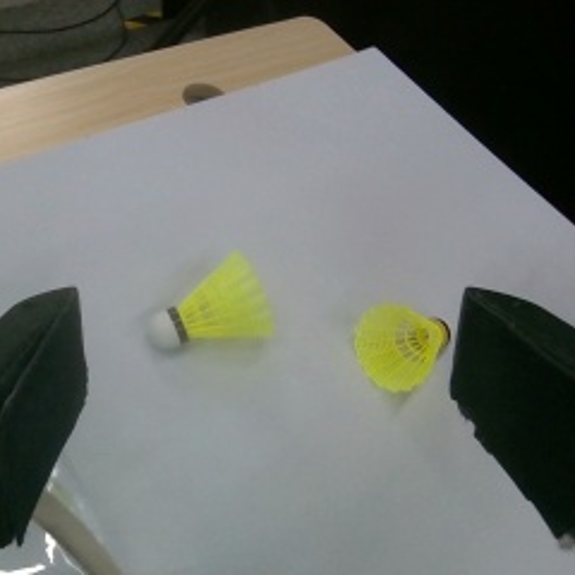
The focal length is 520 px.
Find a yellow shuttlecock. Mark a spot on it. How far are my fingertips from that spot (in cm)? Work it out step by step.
Where the fingertips would meet: at (263, 321), depth ≈ 11.4 cm
Yellow shuttlecock: at (403, 339), depth ≈ 39.0 cm
Forward = object depth − fingertip depth = 39.0 − 11.4 = 27.6 cm
Right of the fingertips ≈ 12.9 cm
Down from the fingertips ≈ 3.1 cm
Straight-line distance = √(forward² + right² + down²) = √(27.6² + 12.9² + 3.1²) = 30.6 cm
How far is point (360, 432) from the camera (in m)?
0.371
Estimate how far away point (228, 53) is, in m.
0.595
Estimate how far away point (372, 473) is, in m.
0.357
